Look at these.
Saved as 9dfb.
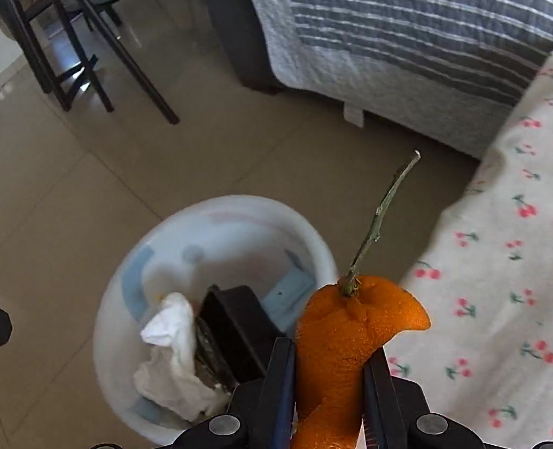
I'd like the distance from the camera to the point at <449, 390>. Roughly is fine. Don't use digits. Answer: sixteen centimetres
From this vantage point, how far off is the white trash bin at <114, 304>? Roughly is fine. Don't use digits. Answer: twenty-eight centimetres
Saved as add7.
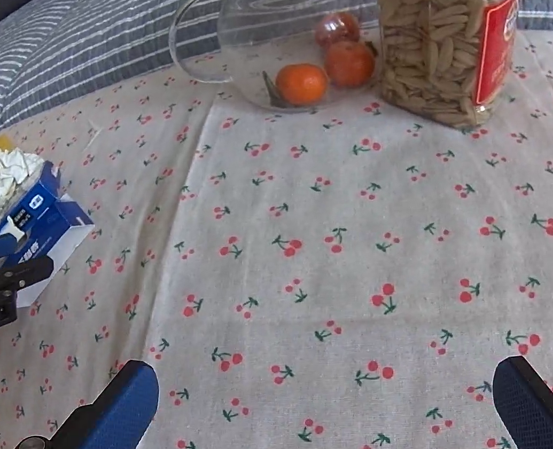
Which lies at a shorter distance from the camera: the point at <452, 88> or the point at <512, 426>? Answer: the point at <512, 426>
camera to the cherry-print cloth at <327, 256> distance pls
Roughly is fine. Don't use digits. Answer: twenty-two centimetres
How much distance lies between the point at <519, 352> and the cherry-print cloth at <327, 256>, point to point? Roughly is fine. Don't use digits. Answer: twelve centimetres
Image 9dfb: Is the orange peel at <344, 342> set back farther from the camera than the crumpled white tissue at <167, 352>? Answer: no
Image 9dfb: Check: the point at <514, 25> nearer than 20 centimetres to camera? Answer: no
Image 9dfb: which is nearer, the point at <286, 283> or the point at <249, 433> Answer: the point at <249, 433>
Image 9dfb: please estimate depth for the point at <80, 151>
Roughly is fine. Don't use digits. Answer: one hundred five centimetres
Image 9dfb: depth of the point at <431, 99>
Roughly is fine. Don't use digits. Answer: forty-nine centimetres
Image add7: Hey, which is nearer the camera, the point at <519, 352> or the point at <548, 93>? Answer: the point at <519, 352>
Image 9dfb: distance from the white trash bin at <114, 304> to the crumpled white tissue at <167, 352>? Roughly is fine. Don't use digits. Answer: six centimetres
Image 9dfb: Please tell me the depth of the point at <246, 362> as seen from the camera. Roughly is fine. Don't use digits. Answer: twenty-six centimetres
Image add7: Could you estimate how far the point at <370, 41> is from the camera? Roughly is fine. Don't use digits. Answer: twenty-six centimetres
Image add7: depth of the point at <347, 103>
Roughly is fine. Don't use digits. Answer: twenty-eight centimetres
